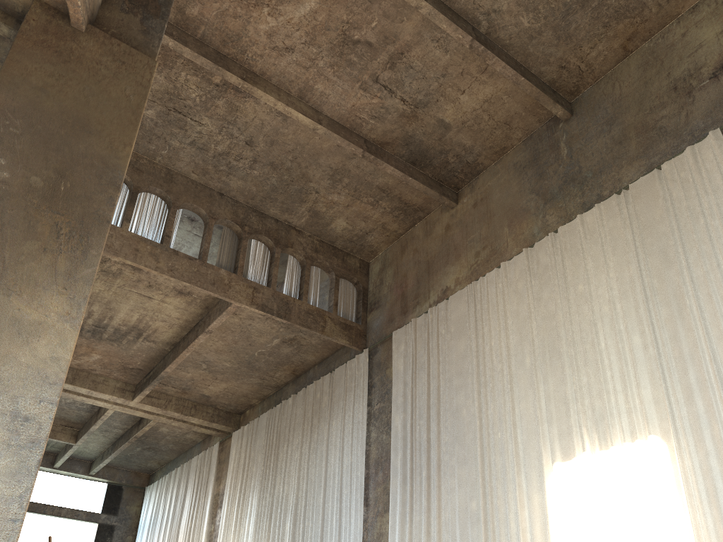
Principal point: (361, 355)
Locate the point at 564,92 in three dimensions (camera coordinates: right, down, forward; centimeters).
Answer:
(392, -507, 1200)

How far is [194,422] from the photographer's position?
20.5m

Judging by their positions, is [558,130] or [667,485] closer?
[667,485]

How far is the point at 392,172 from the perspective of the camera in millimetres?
13514

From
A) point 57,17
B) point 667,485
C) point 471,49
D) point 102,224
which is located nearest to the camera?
point 102,224

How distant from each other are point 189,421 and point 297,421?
5.10m

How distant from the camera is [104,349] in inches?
685

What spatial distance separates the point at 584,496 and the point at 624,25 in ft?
26.5

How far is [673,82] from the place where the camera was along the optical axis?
33.5 ft

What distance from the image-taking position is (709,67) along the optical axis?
9736 mm

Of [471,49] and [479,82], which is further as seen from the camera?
[479,82]

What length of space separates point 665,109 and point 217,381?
13.7 m

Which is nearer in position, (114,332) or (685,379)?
(685,379)

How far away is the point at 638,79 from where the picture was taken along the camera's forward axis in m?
10.9

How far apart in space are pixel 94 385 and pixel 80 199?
15.1 meters

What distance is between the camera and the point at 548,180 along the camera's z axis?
1201cm

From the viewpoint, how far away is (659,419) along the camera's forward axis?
333 inches

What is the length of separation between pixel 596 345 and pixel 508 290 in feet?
8.36

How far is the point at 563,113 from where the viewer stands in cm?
1199

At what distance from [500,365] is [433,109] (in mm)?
5371

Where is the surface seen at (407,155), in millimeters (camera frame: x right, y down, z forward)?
(1010, -4355, 13555)

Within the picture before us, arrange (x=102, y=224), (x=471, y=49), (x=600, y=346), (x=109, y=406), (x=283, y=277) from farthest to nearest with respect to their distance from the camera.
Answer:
(x=283, y=277)
(x=109, y=406)
(x=471, y=49)
(x=600, y=346)
(x=102, y=224)

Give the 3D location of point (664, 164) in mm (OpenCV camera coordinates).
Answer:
(4708, -2964, 9634)
